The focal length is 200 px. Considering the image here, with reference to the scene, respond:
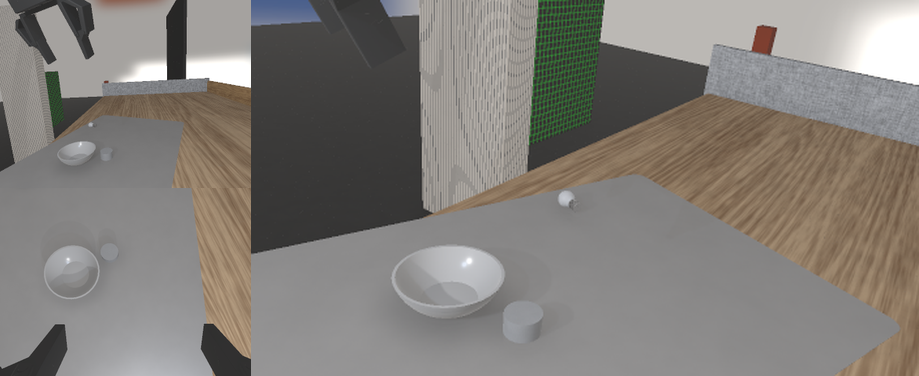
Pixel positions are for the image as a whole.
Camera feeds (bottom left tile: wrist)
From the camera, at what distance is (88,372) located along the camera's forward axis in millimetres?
393

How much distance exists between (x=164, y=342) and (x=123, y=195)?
337 mm

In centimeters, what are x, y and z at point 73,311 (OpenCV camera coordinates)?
(-10.8, 6.2, 40.9)

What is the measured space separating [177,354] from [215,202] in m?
0.354

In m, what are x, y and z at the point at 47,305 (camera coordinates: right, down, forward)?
(-0.161, 0.049, 0.411)

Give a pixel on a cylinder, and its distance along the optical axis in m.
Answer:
(109, 252), 0.406 m

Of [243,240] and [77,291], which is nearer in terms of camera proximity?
[77,291]

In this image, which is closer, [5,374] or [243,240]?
[5,374]

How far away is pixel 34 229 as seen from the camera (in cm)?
43.4

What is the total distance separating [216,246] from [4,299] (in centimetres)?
47.1

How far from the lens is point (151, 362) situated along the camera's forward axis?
396 mm

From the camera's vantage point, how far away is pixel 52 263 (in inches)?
15.70

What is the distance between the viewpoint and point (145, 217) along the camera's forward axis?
44.1 cm

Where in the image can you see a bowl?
[72, 272]

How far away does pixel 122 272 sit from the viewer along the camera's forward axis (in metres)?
0.422

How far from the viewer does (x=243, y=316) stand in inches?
16.18

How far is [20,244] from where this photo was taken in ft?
1.407

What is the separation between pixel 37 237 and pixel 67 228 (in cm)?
6.8

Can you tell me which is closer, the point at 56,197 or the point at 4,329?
the point at 4,329
